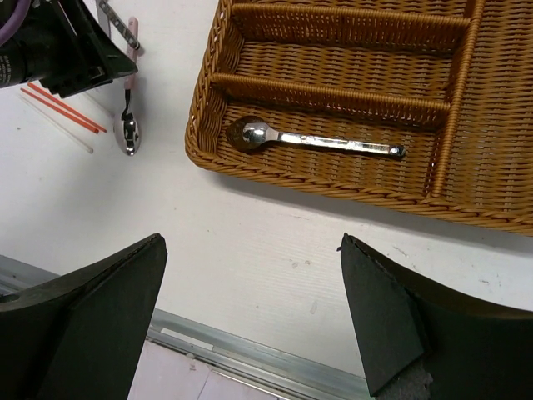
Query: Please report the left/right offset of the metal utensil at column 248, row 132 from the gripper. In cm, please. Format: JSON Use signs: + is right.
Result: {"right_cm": -1.7}
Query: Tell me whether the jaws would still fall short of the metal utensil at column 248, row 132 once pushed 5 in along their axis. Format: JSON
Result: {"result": true}
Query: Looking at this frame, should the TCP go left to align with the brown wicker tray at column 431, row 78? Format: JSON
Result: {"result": false}
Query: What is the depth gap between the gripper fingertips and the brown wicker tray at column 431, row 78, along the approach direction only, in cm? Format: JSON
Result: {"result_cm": 24.9}
